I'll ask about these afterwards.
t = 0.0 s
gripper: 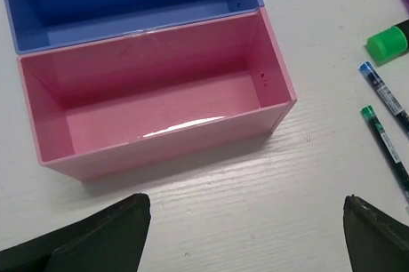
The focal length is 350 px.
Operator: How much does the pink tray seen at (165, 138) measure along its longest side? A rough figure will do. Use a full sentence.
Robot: The estimated length of the pink tray seen at (165, 138) is 0.17 m.
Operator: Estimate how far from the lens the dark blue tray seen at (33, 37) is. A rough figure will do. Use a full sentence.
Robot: Relative to the camera, the dark blue tray seen at (33, 37) sits at a depth of 0.26 m.
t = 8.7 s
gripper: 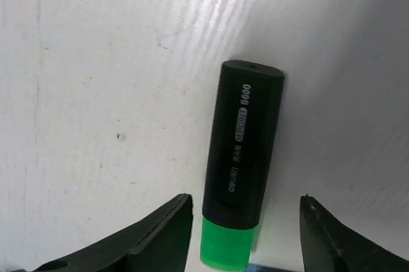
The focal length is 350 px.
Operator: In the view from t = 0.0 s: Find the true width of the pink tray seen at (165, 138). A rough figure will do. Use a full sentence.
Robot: The pink tray seen at (165, 138) measures 0.09 m across.
